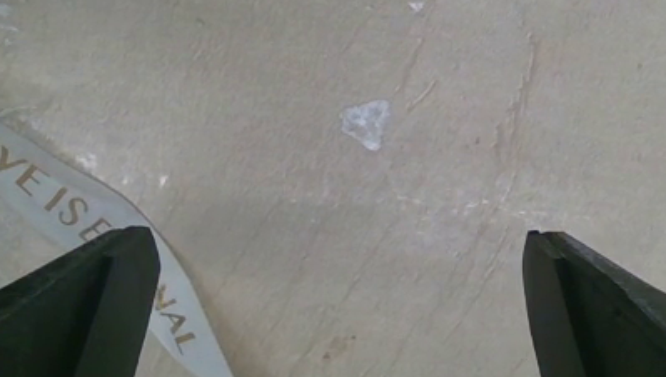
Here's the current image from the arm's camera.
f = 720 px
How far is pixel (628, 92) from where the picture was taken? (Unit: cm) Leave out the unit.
24.3
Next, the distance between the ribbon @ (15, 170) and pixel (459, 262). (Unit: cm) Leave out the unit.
15.1
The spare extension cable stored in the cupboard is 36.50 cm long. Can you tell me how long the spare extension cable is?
The spare extension cable is 36.50 cm long.
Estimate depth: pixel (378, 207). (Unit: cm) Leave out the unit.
25.1
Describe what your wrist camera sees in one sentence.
Two dark gripper fingers are spread apart over a scuffed beige surface with whitish marks, and a pale ribbon with gold-brown lettering curves across the left side.
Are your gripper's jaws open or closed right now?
Open
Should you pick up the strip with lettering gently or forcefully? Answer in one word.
Gently
